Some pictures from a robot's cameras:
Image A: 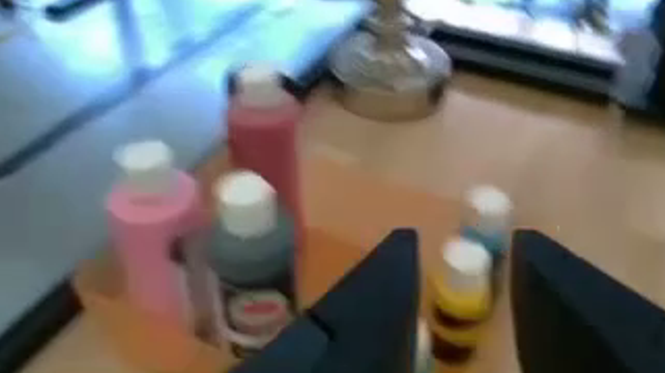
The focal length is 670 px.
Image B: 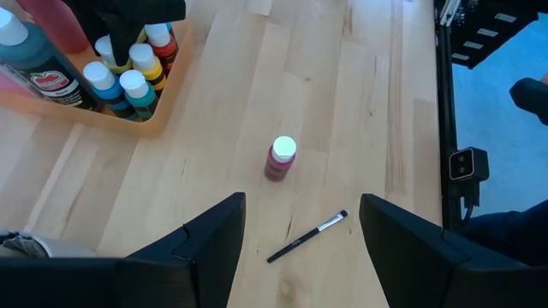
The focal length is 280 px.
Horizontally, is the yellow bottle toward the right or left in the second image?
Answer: Left
